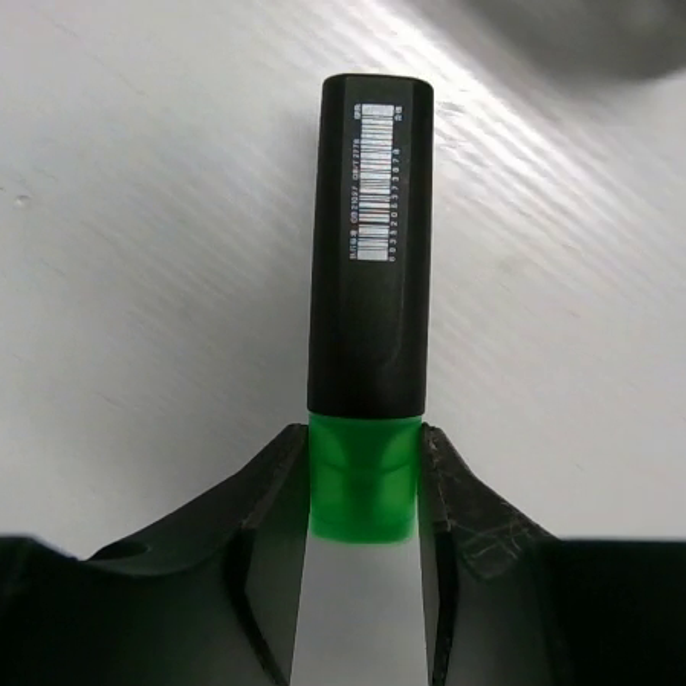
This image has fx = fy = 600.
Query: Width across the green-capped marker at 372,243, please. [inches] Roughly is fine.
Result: Roughly 1 inch.
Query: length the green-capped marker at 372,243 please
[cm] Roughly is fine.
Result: Roughly 10 centimetres.
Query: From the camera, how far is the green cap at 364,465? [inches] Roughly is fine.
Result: Roughly 5 inches.
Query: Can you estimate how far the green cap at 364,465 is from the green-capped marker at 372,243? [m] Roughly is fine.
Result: Roughly 0.05 metres.
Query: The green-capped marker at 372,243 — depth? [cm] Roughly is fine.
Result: Roughly 13 centimetres.
